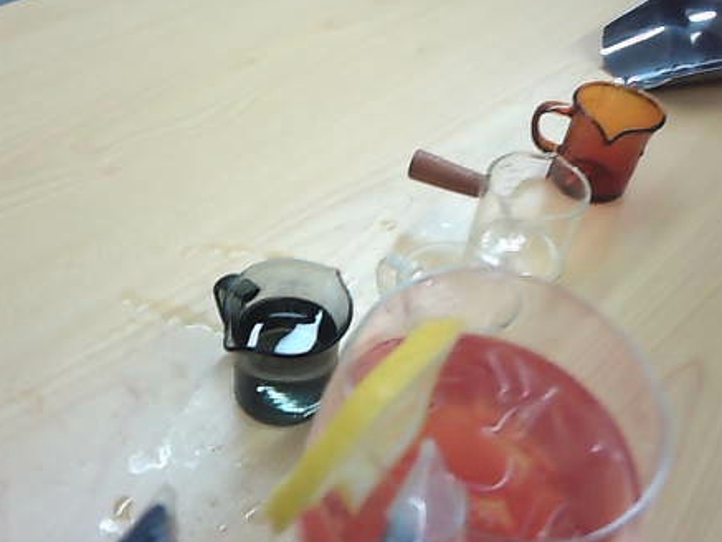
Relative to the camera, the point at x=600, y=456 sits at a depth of 17 centimetres.
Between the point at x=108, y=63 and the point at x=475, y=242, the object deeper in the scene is the point at x=108, y=63.
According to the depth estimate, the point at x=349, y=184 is 50 centimetres from the camera.
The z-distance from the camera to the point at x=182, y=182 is 48 centimetres.
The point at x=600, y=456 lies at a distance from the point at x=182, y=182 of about 37 centimetres.
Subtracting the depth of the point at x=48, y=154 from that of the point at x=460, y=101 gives 10 centimetres.
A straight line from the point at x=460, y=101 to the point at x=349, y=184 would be 14 centimetres long.
